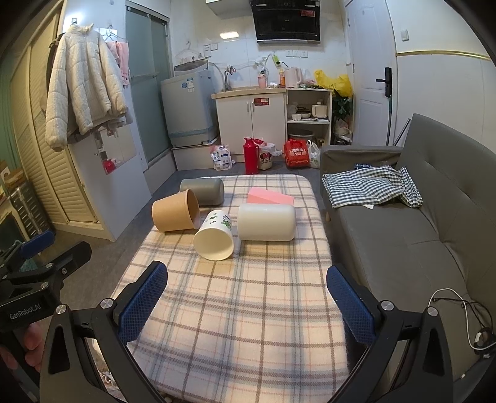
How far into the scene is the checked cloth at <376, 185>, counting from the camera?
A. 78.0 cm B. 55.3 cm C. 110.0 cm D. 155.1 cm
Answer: A.
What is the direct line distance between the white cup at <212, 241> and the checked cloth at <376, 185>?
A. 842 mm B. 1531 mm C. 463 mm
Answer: A.
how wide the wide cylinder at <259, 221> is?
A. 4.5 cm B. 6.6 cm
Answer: B.
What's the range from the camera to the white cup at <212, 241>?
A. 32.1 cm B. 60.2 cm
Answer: A.
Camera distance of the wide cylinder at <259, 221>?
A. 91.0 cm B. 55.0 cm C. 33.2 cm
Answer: C.
